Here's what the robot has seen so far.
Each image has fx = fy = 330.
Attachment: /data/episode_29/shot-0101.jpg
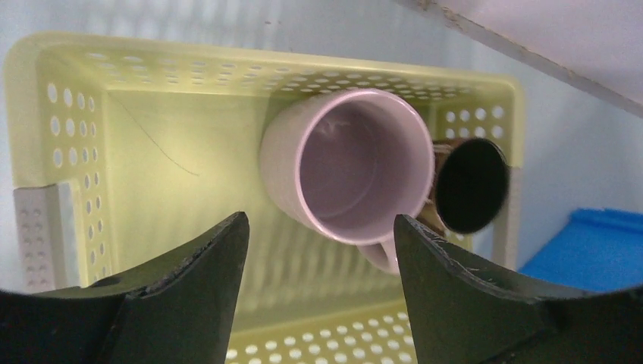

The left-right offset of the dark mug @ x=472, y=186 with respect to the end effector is 11.0 cm to the right.
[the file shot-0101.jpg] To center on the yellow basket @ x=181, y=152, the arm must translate left.
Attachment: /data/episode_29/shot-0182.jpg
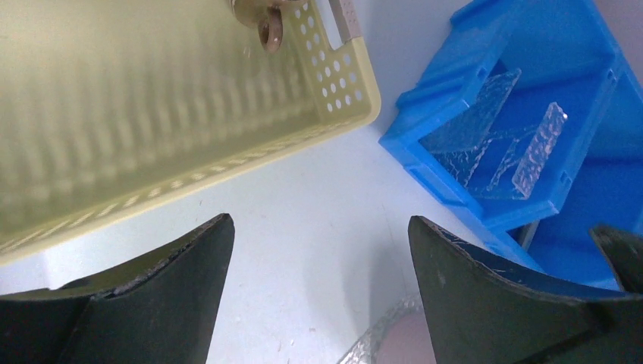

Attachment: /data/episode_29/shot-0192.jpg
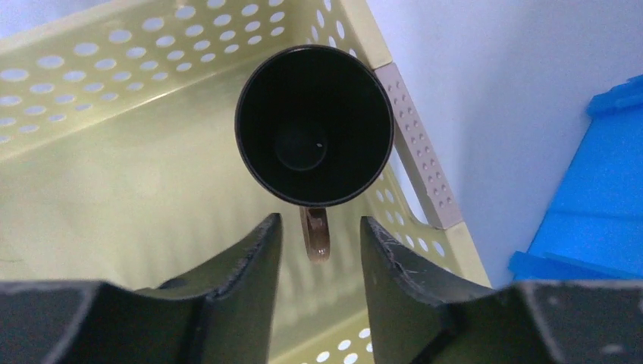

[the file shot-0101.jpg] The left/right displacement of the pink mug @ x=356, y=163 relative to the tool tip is 2.9 cm to the right.
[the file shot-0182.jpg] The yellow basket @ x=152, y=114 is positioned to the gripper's left.
